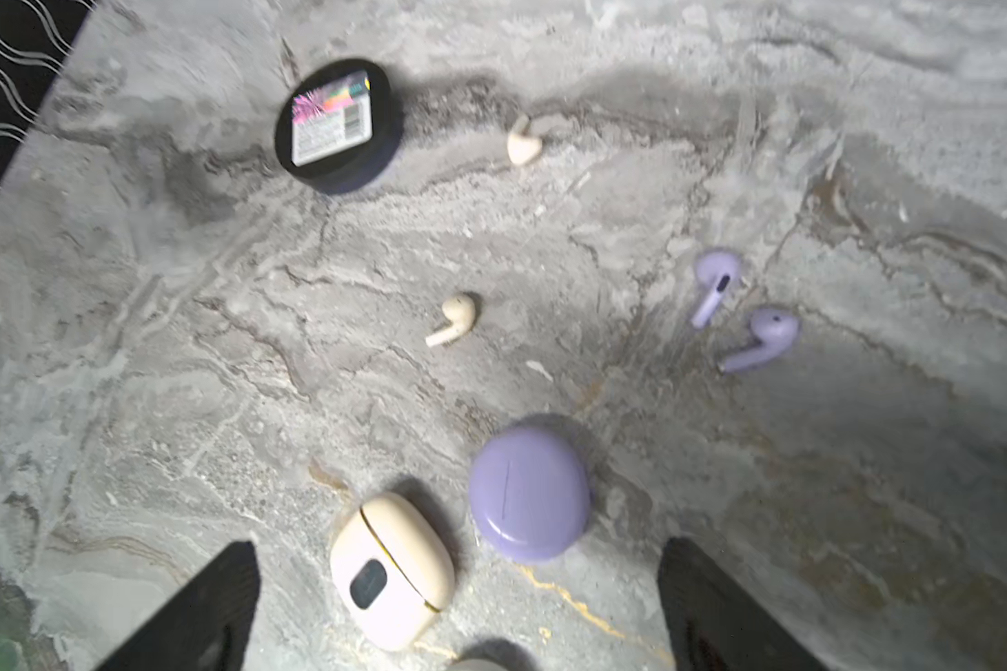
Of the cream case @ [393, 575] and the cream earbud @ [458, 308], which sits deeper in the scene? Depth comparison of the cream case @ [393, 575] and the cream earbud @ [458, 308]: the farther is the cream earbud.
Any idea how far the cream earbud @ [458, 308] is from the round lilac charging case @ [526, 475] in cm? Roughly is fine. The segment joining the cream earbud @ [458, 308] and the round lilac charging case @ [526, 475] has a length of 8 centimeters.
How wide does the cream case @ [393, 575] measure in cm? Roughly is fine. The width across the cream case @ [393, 575] works out to 5 centimeters.
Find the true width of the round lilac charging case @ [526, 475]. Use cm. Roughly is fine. The real-world width of the round lilac charging case @ [526, 475] is close to 5 centimeters.
